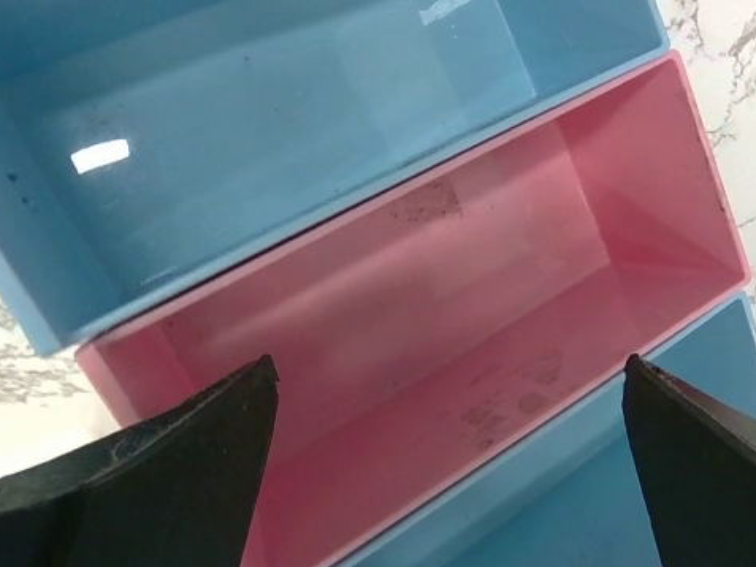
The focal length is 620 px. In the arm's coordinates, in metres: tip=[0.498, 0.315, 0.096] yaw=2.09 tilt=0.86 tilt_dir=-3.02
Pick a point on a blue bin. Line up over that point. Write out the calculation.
Blue bin: pixel (184, 84)
Going straight down, the gripper lands at: (361, 334)
Gap right in the picture ≈ -0.055 m
Gap up in the picture ≈ 0.082 m
Picture right, in the arm's axes = (cos(yaw), sin(yaw)) = (cos(2.09), sin(2.09)) = (-0.496, 0.868)
Picture up, in the arm's axes = (-sin(yaw), cos(yaw)) = (-0.868, -0.496)
Move = gap right × picture right + gap up × picture up = -0.055 × (-0.496, 0.868) + 0.082 × (-0.868, -0.496) = (-0.044, -0.088) m
Target = tip + move = (0.498, 0.315) + (-0.044, -0.088) = (0.454, 0.227) m
Length of the move = √((-0.044)² + (-0.088)²) = 0.098 m
Lined up already (within 0.02 m)? 0.098 ≥ 0.02, so no
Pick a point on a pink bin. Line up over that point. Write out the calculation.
Pink bin: pixel (435, 322)
Going straight down, the gripper lands at: (361, 334)
Gap right in the picture ≈ 0.027 m
Gap up in the picture ≈ 0.003 m
Picture right, in the arm's axes = (cos(yaw), sin(yaw)) = (cos(2.09), sin(2.09)) = (-0.496, 0.868)
Picture up, in the arm's axes = (-sin(yaw), cos(yaw)) = (-0.868, -0.496)
Move = gap right × picture right + gap up × picture up = 0.027 × (-0.496, 0.868) + 0.003 × (-0.868, -0.496) = (-0.016, 0.022) m
Target = tip + move = (0.498, 0.315) + (-0.016, 0.022) = (0.482, 0.337) m
Length of the move = √((-0.016)² + 0.022²) = 0.027 m
Lined up already (within 0.02 m)? 0.027 ≥ 0.02, so no
